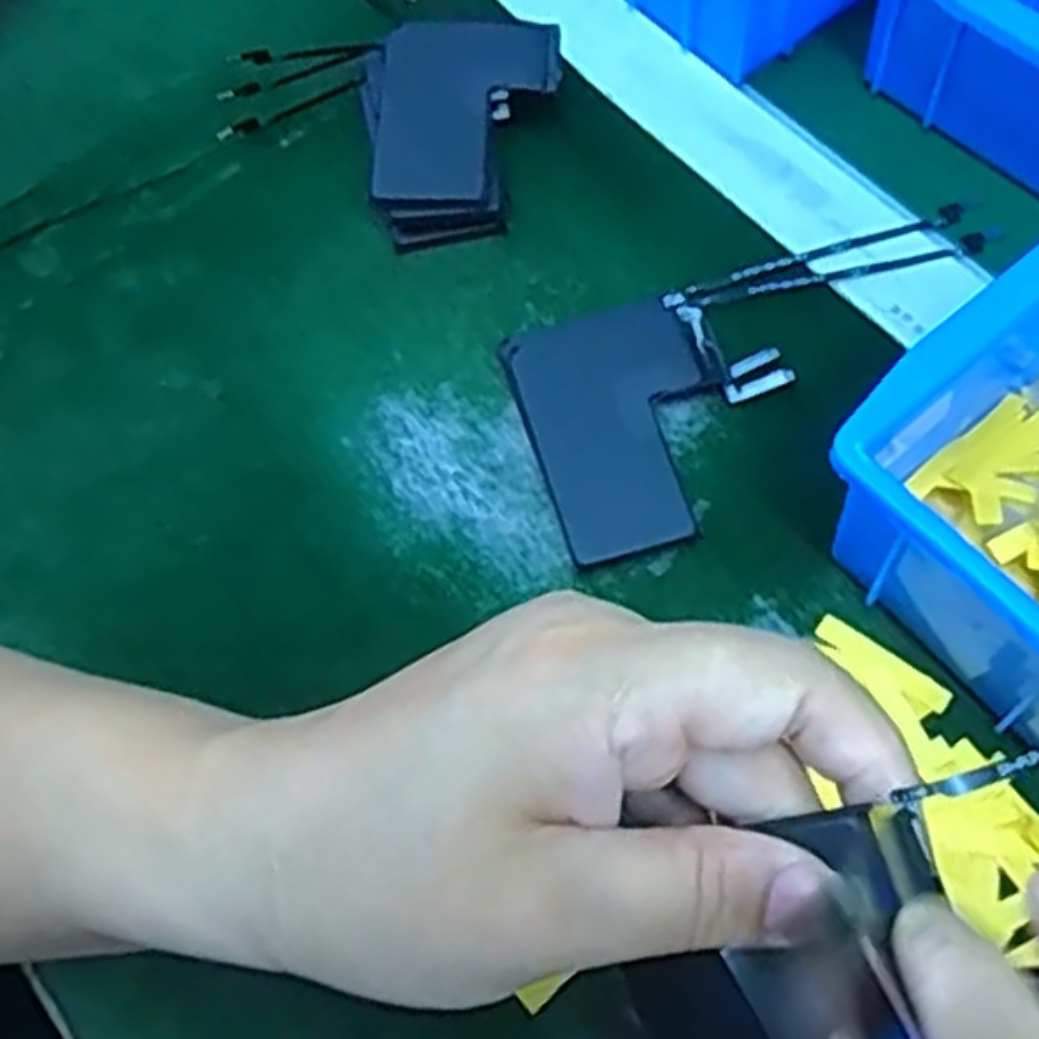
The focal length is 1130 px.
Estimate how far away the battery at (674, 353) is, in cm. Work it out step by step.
Opposite edges: (507, 384), (985, 242)
Actual span ≈ 15.2 cm
Span in pixels = sqrt((985 - 507)^2 + (384 - 242)^2) = 499 px
Distance = focal length * actual span / span in pixels = 1130 * 15.2 / 499 = 34.4 cm
